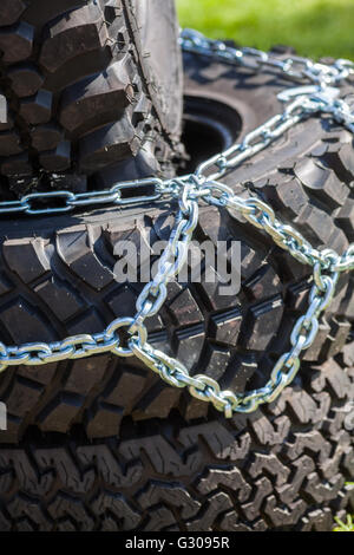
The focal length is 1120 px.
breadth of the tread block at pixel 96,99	3.7 centimetres.
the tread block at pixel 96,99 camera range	82.5 centimetres.
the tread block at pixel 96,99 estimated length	6.0 centimetres.
